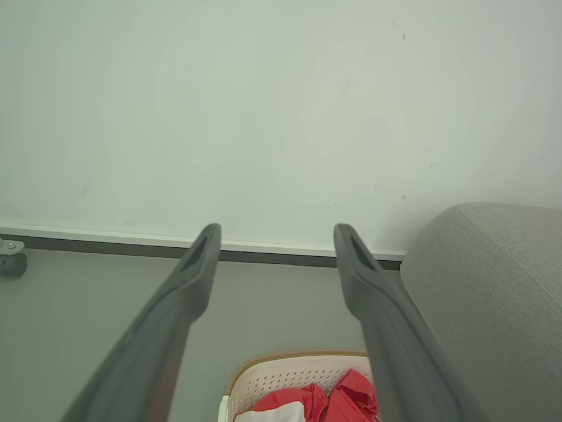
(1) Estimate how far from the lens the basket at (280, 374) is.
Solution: 450 mm or so.
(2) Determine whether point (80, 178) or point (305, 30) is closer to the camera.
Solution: Point (305, 30), I think.
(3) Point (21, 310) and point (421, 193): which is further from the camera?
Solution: My answer is point (421, 193).
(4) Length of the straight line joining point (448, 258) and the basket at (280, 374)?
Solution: About 388 mm, straight-line.
